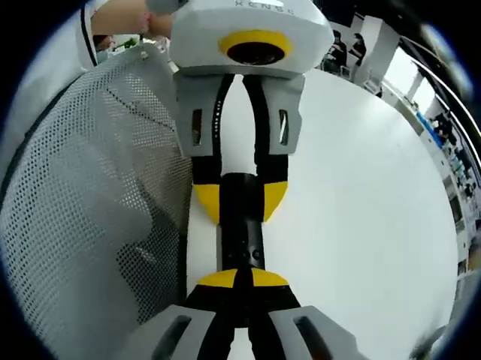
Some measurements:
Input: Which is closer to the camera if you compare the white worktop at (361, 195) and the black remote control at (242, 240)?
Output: Going with the black remote control.
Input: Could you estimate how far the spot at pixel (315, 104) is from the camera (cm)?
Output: About 29.4cm from the camera.
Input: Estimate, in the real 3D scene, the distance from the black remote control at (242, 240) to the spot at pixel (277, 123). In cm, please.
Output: Around 10.7cm.
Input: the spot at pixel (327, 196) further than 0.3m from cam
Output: No
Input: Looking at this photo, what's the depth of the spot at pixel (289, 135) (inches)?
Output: 4.3in or so.
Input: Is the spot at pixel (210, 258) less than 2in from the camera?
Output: No
